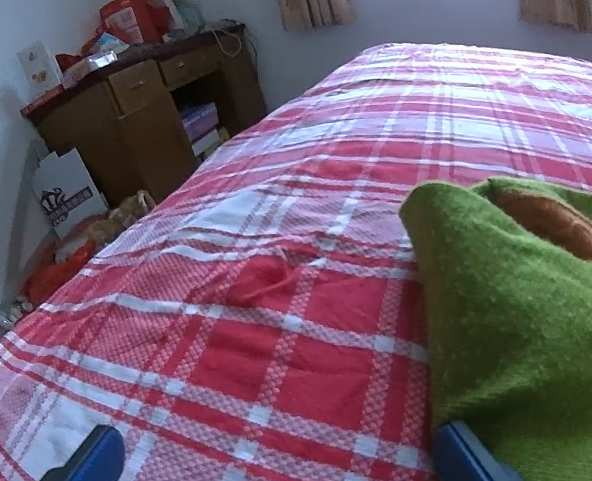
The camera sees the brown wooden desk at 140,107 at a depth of 129 cm.
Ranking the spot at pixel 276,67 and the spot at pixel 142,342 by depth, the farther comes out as the spot at pixel 276,67.
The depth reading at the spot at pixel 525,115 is 35 cm.
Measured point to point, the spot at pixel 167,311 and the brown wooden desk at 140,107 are 136 cm apart.
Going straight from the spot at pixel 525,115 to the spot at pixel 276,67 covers 192 cm.
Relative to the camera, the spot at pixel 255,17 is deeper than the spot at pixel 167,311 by 170 cm.
